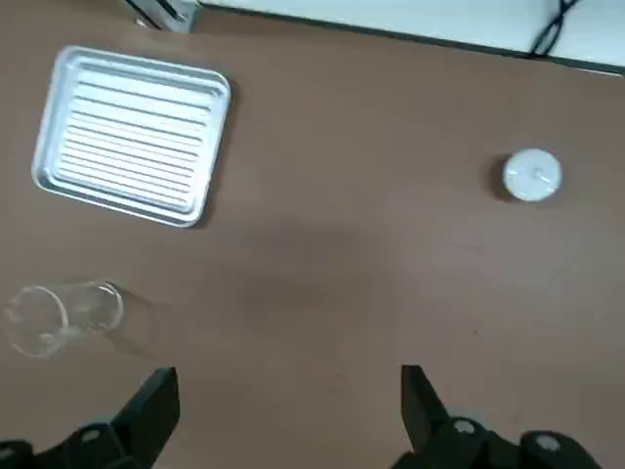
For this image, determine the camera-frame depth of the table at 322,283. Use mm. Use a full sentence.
The table at 322,283 appears at a camera distance of 452 millimeters.
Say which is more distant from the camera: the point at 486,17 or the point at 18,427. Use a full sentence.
Of the point at 486,17 and the point at 18,427, the more remote from the camera is the point at 18,427.
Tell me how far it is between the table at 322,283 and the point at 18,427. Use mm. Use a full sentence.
distance from the table at 322,283 to the point at 18,427 is roughly 484 millimeters
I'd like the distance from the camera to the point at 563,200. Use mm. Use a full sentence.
By my estimate, the point at 563,200 is 404 millimeters from the camera.
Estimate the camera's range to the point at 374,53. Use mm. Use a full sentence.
The point at 374,53 lies at roughly 445 millimeters from the camera.
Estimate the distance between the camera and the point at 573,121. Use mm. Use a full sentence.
From the viewpoint of this photo, the point at 573,121 is 404 millimeters away.
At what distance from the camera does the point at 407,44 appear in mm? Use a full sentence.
The distance from the camera to the point at 407,44 is 438 millimeters.
